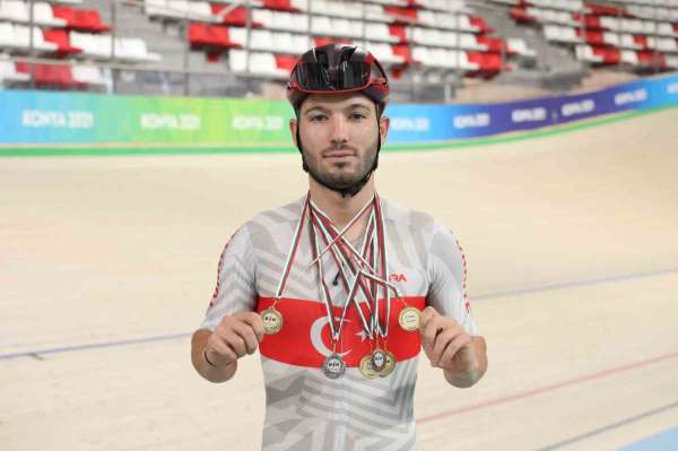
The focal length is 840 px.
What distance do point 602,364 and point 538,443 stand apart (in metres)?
1.13

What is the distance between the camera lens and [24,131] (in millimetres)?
8680

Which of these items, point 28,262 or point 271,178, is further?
point 271,178

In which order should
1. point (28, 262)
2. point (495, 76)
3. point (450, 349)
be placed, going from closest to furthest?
point (450, 349) < point (28, 262) < point (495, 76)

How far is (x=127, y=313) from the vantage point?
178 inches

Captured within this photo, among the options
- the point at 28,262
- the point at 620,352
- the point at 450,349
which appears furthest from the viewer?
the point at 28,262

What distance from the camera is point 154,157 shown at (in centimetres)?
945

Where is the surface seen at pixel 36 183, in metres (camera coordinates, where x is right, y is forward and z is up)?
(-2.78, 7.69, 0.38)

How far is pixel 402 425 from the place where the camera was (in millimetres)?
1502

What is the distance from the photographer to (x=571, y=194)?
9.66 m

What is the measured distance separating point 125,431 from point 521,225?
5.71 m

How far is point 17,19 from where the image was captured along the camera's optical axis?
955 cm

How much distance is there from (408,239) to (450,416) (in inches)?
76.7

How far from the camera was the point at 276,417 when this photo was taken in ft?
4.91

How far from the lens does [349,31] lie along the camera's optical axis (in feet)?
44.4

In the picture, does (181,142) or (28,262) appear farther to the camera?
(181,142)

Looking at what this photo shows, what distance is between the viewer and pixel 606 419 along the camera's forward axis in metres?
3.30

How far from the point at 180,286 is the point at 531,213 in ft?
15.1

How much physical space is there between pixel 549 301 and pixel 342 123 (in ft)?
13.9

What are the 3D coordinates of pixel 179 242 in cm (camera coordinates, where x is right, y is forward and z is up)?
(-119, 622, -13)

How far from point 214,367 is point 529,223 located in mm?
7091

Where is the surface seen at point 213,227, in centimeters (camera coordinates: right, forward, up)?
(-102, 676, -2)

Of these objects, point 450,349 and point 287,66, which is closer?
point 450,349
